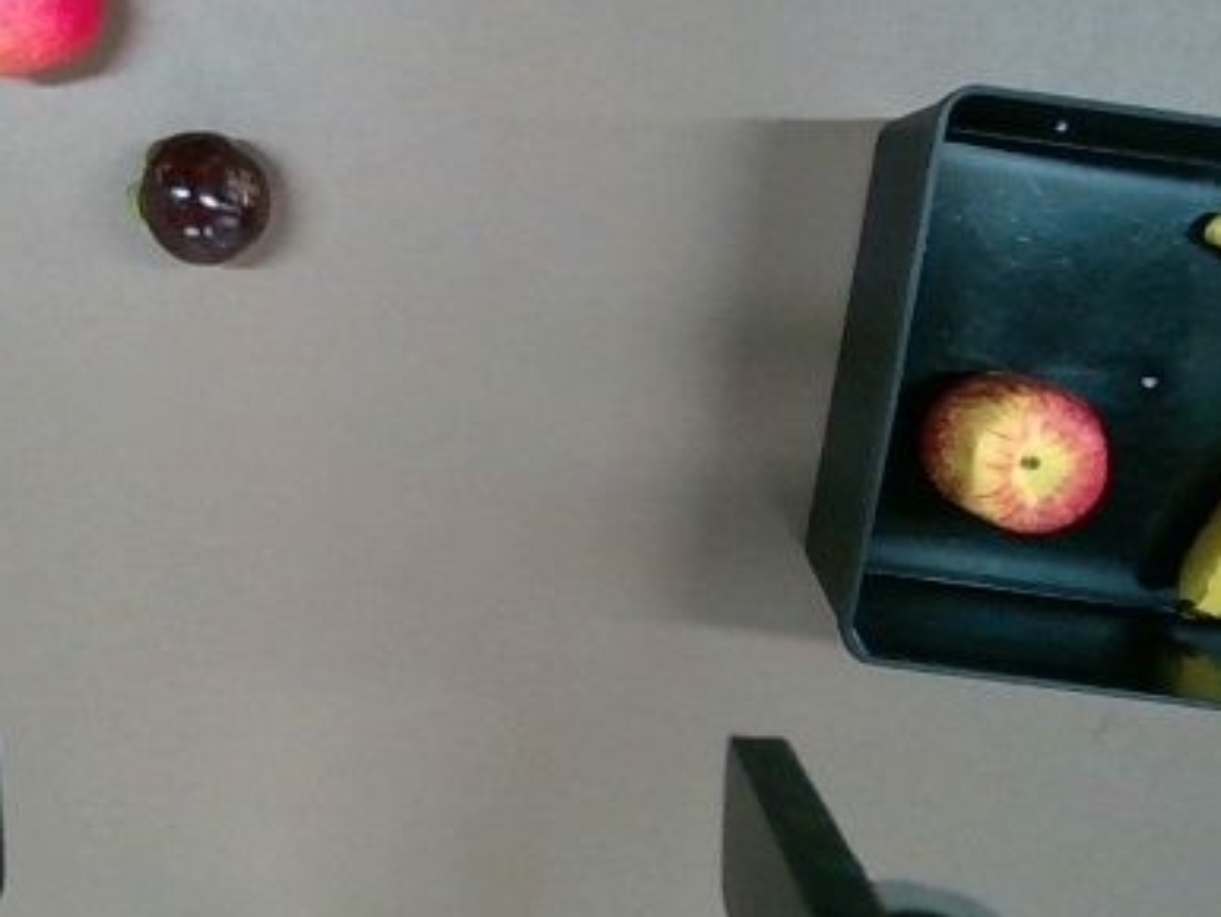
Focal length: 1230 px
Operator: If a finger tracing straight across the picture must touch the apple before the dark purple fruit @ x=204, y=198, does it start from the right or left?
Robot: Right
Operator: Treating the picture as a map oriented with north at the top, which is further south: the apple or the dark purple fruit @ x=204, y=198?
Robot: The apple
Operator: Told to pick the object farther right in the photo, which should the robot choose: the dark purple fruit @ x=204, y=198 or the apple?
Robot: The apple
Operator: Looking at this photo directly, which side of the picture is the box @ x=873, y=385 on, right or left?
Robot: Right
